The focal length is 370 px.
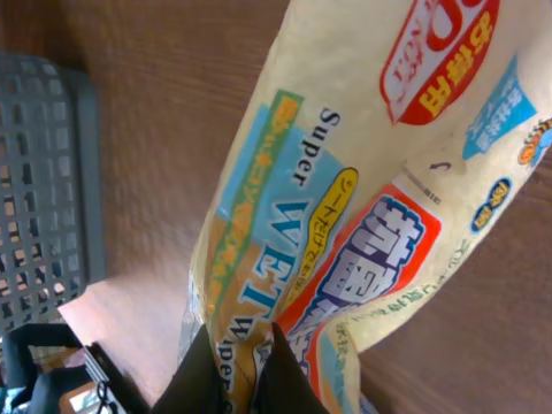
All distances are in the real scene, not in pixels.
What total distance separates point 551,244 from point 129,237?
440 millimetres

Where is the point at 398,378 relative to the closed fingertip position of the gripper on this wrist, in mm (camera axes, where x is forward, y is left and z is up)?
(159, -90, -79)

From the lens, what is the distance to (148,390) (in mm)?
542

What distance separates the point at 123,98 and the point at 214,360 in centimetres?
42.0

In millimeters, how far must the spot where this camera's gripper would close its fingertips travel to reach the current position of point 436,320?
172

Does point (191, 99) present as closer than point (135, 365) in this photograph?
Yes

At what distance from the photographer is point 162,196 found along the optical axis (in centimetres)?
40.6

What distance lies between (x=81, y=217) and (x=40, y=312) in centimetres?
14.4

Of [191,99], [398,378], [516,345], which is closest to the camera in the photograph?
[516,345]

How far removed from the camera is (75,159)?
46.5cm

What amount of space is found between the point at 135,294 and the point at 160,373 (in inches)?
4.45

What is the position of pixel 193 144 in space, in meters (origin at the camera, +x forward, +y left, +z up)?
(0.351, 0.079, 0.060)

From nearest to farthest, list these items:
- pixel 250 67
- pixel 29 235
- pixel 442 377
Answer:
pixel 442 377 → pixel 250 67 → pixel 29 235

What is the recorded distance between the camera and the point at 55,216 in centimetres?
46.5

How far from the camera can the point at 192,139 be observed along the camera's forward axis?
0.351 m

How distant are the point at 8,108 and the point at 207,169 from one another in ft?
0.809

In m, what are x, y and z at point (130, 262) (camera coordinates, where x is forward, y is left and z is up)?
(0.496, 0.201, -0.077)

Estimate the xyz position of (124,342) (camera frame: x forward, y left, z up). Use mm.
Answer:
(569, 240, -214)

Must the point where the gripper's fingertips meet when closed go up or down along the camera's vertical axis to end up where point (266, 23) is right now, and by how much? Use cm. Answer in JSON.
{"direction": "up", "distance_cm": 16.6}

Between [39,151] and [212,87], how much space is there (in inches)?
10.08

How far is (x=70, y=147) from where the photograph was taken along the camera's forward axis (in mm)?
455

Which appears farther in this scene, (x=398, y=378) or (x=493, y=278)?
(x=398, y=378)

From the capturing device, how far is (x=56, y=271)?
0.491 metres

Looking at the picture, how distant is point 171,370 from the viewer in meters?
0.476

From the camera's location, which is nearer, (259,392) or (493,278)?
(259,392)

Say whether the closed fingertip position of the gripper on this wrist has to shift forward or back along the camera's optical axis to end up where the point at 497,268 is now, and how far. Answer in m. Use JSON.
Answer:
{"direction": "forward", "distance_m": 0.108}

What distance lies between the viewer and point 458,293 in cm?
21.7
